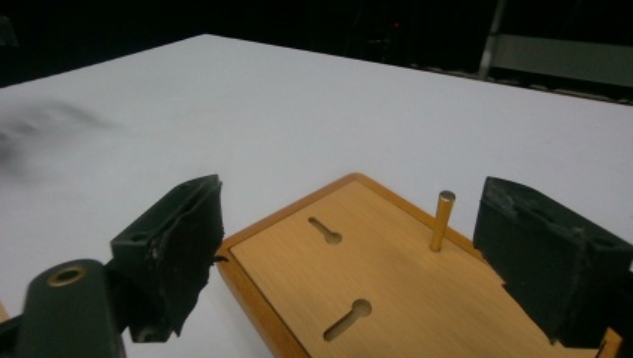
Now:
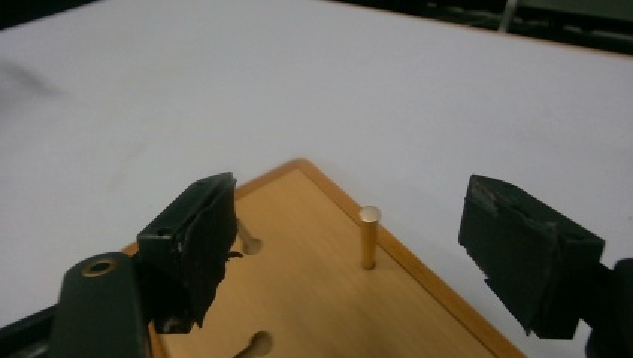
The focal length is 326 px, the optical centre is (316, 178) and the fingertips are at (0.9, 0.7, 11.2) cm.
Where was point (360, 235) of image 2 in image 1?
[423, 226]
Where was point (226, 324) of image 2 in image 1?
[327, 295]
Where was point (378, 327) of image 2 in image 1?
[456, 292]
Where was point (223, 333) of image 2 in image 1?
[327, 301]
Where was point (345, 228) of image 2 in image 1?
[408, 223]
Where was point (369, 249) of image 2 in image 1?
[440, 233]
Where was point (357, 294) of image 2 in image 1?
[432, 269]
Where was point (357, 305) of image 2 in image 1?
[434, 277]
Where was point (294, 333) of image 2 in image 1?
[388, 299]
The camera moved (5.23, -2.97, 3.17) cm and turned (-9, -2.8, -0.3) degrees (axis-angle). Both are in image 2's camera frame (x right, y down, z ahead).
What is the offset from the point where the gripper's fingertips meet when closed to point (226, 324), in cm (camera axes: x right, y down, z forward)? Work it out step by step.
In image 1: (327, 295)
Lens distortion: small
Without the rotation = (327, 295) rotated by (9, 2.8, 0.3) degrees = (342, 240)
Parallax in x = 342 − 226 = 116 px
Pixels from centre = 342 − 316 = 26 px
Depth = (focal length × move right − pixels from centre × move ahead) / parallax = (326 × 5.23 − 26 × 3.17) / 116 = (1704.98 − 82.42) / 116 = 1622.56 / 116 = 14.0 cm
Right of the camera = (x − centre x) × depth / focal length = (226 − 316) × 14.0 / 326 = -3.9 cm
Down from the camera = (y − centre y) × depth / focal length = (324 − 178) × 14.0 / 326 = 6.3 cm
From the fingertips = (right, down, depth) − fingertips = (-3.9, 6.3, 14.0) − (0.9, 0.7, 11.2) = (-4.8, 5.6, 2.8) cm
Between the fingers? no
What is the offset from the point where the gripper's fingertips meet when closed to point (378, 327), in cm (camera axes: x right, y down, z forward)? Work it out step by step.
In image 1: (456, 292)
Lens distortion: small
Without the rotation = (456, 292) rotated by (9, 2.8, 0.3) degrees = (469, 240)
Parallax in x = 469 − 378 = 91 px
Pixels from centre = 469 − 316 = 153 px
Depth = (focal length × move right − pixels from centre × move ahead) / parallax = (326 × 5.23 − 153 × 3.17) / 91 = (1704.98 − 485.01) / 91 = 1219.97 / 91 = 13.4 cm
Right of the camera = (x − centre x) × depth / focal length = (378 − 316) × 13.4 / 326 = 2.5 cm
Down from the camera = (y − centre y) × depth / focal length = (327 − 178) × 13.4 / 326 = 6.1 cm
From the fingertips = (right, down, depth) − fingertips = (2.5, 6.1, 13.4) − (0.9, 0.7, 11.2) = (1.6, 5.4, 2.2) cm
Between the fingers? no
